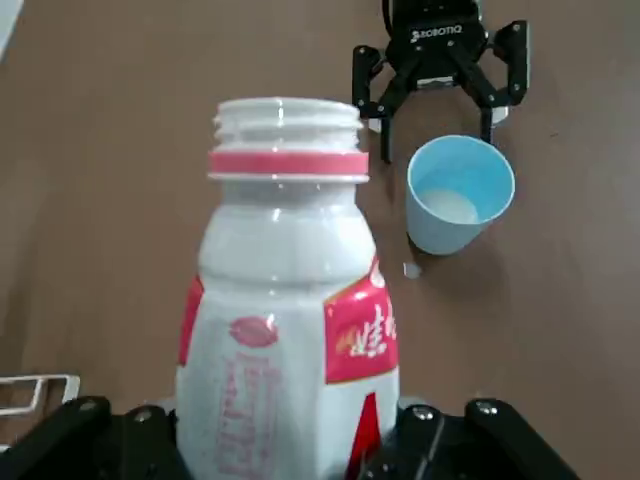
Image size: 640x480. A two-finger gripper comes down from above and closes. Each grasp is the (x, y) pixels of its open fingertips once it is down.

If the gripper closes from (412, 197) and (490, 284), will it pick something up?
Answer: No

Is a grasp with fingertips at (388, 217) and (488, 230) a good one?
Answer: Yes

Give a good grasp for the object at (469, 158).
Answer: [[392, 203], [487, 243]]

